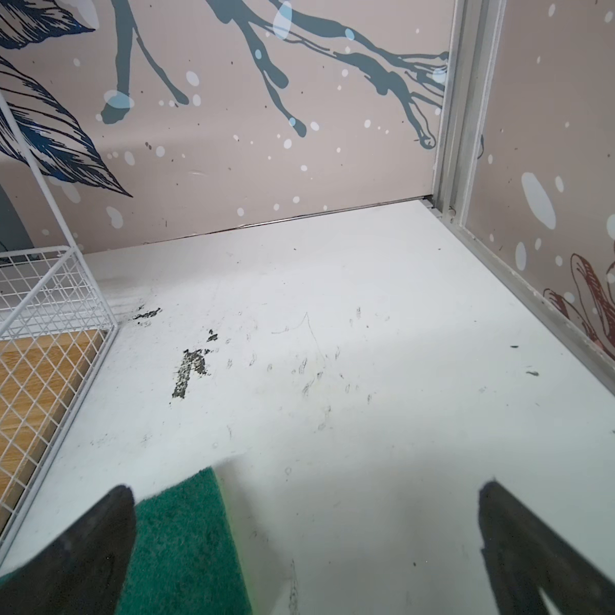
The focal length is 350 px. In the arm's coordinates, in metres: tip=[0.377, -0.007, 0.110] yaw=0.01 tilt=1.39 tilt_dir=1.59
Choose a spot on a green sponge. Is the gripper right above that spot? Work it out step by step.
Green sponge: pixel (183, 532)
Where the gripper would land: (315, 613)
Offset right in the picture ≈ -0.069 m
Offset up in the picture ≈ 0.032 m
Picture right, in the arm's axes = (cos(yaw), sin(yaw)) = (cos(0.01), sin(0.01)) = (1.000, 0.010)
Picture up, in the arm's axes = (-sin(yaw), cos(yaw)) = (-0.010, 1.000)
Move = offset right × picture right + offset up × picture up = -0.069 × (1.000, 0.010) + 0.032 × (-0.010, 1.000) = (-0.069, 0.031) m
Target = tip + move = (0.377, -0.007) + (-0.069, 0.031) = (0.308, 0.024) m
Distance to move = √((-0.069)² + 0.031²) = 0.076 m
Lined up (within 0.02 m)? 0.076 ≥ 0.02, so no
